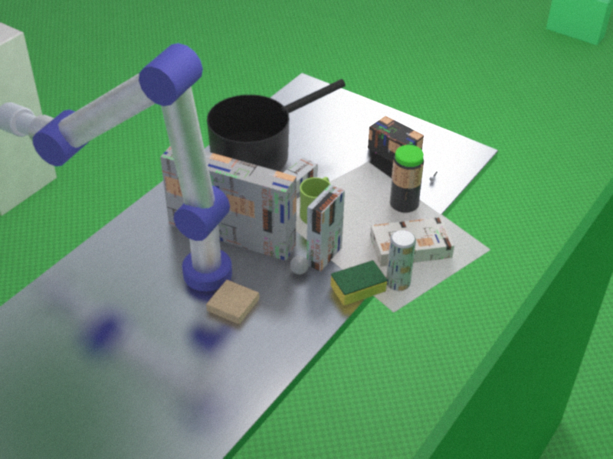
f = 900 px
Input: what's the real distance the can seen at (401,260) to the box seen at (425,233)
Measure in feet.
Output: 0.6ft.
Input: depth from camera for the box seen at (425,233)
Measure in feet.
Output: 6.5ft.
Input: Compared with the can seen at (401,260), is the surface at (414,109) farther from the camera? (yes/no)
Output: Yes.
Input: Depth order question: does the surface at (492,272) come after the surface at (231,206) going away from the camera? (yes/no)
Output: Yes.
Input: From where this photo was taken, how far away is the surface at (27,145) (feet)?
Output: 11.0ft.
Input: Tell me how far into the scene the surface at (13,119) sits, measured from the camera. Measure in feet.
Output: 6.1ft.
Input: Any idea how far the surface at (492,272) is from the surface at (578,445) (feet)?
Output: 2.4ft.
